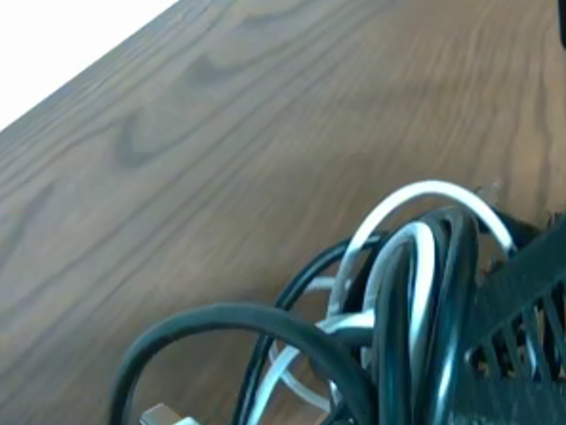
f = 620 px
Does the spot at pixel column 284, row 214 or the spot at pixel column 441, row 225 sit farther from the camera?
spot at pixel column 284, row 214

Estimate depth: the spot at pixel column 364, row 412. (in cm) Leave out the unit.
8.4

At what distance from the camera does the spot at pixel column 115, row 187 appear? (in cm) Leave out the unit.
40.5

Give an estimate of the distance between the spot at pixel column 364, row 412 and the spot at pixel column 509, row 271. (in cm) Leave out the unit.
4.6

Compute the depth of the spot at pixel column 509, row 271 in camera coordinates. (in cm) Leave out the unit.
11.3

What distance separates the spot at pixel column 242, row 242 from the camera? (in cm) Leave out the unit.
36.6

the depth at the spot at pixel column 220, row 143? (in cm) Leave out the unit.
42.4

